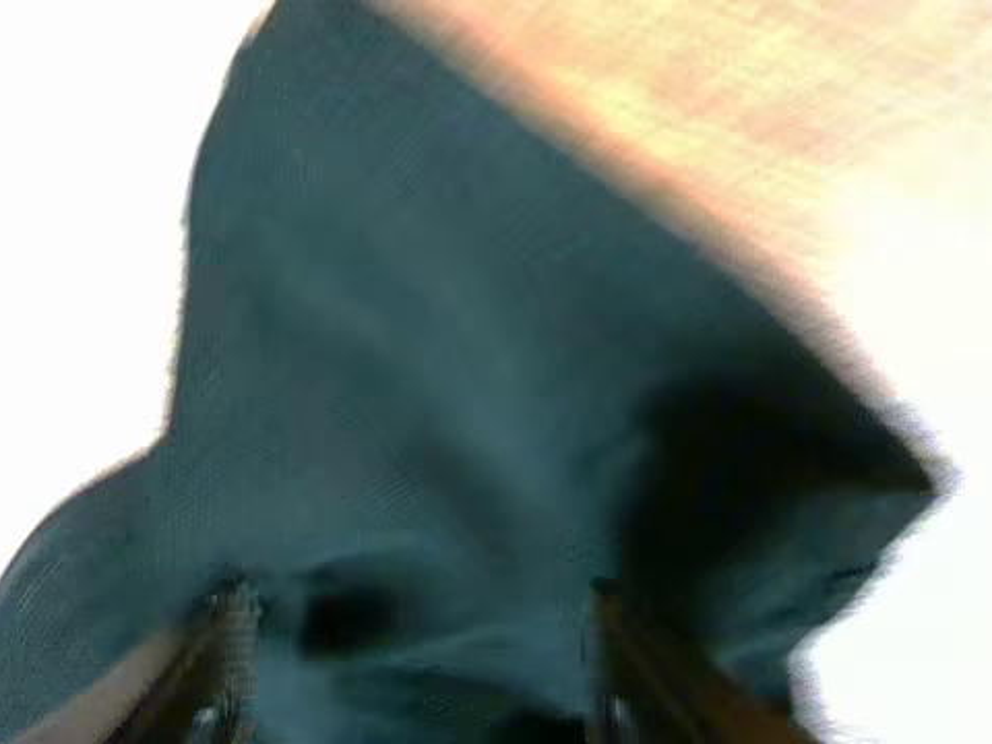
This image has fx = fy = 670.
Robot, how far up or down in your own frame do you need to shift to line up with the dark fabric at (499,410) in millimeters? Digits only. Positive means down. -> -5
Relative to my fingertips, how far to the side is the dark fabric in millimeters? Digits only. Count right as positive. -> 16
how far do I still have to push forward to be even with the dark fabric
Report lengths in millimeters. Digits only. -> 49
